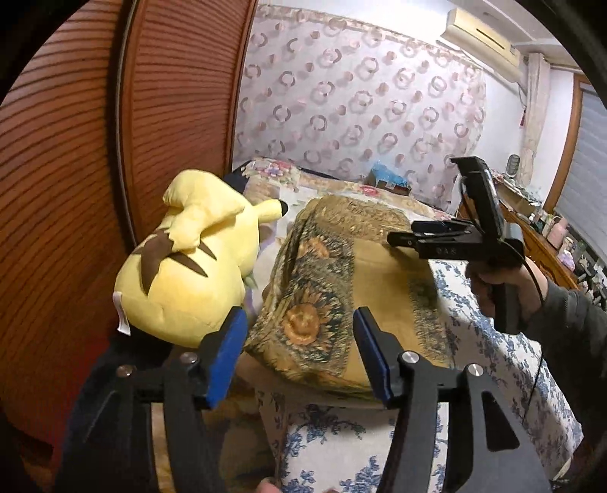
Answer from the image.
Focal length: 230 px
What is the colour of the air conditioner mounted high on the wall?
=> Cream or beige
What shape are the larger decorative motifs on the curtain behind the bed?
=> The larger motifs are ring-shaped.
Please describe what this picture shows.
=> The picture shows a bedroom in which a yellow plush toy and a patterned gold-and-brown cushion lie on a bed, with black gripper jaws in the foreground and a hand holding a black device at the right.
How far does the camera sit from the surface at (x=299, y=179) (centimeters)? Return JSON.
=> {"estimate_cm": 124.0}
